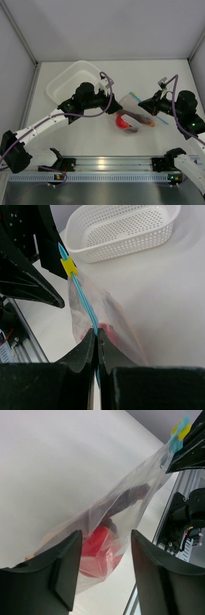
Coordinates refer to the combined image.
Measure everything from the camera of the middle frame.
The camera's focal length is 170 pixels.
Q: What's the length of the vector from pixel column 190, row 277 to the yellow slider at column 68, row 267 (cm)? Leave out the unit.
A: 34.3
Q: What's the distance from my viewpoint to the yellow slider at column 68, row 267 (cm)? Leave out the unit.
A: 20.8
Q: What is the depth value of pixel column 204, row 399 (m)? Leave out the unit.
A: 0.030
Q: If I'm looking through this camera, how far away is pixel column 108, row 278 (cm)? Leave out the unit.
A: 52.2
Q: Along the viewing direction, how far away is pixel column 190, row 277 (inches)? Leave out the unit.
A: 16.7
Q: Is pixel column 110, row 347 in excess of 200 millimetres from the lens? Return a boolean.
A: false
